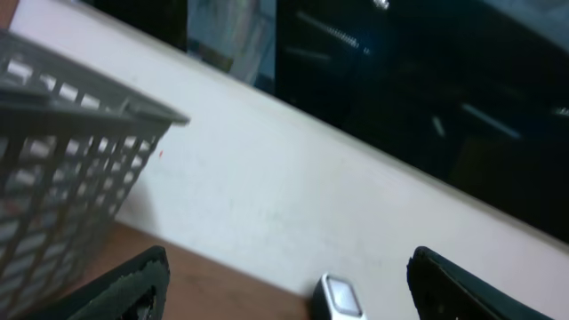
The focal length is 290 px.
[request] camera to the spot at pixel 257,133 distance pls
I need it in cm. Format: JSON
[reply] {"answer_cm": 61.5}
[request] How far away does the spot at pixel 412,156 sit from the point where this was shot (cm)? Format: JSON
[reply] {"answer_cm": 67.4}
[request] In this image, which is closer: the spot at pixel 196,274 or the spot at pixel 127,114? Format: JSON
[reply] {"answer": "spot at pixel 127,114"}
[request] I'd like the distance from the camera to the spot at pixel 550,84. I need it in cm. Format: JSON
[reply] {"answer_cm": 67.4}
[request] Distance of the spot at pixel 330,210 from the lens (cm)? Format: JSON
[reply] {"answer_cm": 65.1}
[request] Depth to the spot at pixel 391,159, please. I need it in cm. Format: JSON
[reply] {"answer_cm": 65.2}
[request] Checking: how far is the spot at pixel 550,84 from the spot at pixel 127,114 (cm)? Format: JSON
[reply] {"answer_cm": 88.2}
